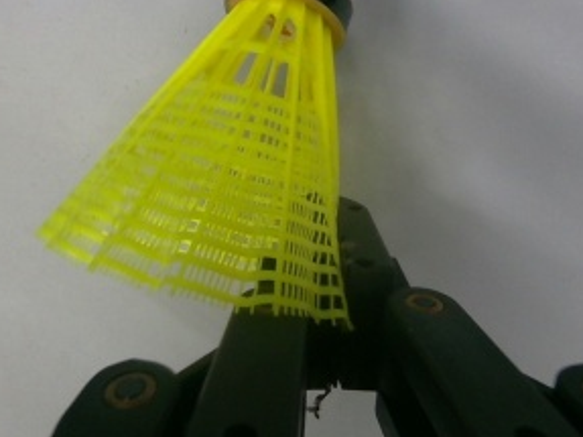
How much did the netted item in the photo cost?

Can't tell from the photo.

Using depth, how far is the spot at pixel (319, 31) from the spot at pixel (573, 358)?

roughly 11.1 cm

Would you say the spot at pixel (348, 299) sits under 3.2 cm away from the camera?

no

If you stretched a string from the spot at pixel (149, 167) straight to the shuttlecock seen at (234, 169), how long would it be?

1.3 cm

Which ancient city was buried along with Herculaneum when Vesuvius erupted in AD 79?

Pompeii was buried in that eruption.

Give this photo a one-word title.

Shuttlecock

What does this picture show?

A bright yellow shuttlecock with a netted skirt is seen close up beside the black parts of a gripper, against a plain pale surface.

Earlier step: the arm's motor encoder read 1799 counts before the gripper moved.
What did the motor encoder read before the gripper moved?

It read 1799 counts.

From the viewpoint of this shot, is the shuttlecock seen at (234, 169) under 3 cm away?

no

